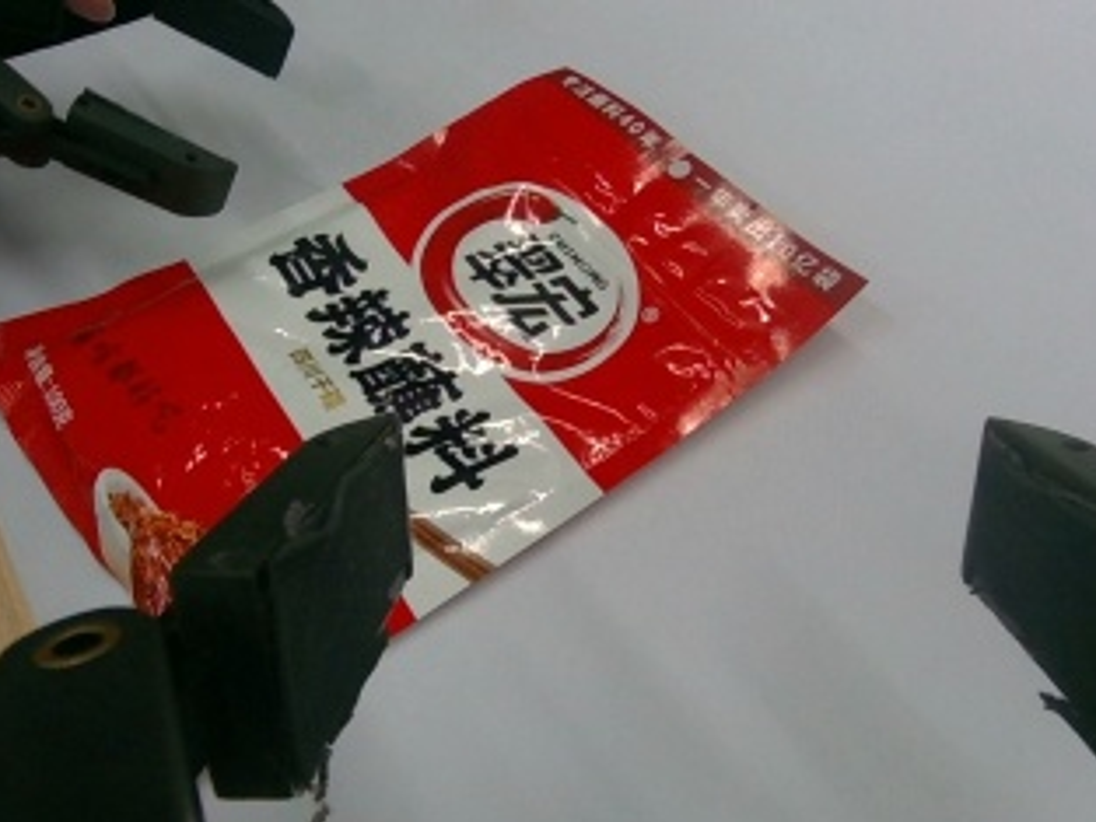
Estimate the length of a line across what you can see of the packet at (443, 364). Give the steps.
True size ≈ 22.1 cm
Endpoints: (77, 526), (775, 218)
Size in the image = √((775 − 77)² + (526 − 218)²) = 763 px
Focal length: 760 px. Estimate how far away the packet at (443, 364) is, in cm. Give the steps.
Distance = focal length × true size ÷ size in the image = 760 × 22.1 ÷ 763 = 22.0 cm
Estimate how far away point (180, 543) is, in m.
0.19
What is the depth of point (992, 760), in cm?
18.0
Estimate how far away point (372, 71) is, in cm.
31.0
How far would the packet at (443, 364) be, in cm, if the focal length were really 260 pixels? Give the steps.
Distance = focal length × true size ÷ size in the image = 260 × 22.1 ÷ 763 = 7.5 cm
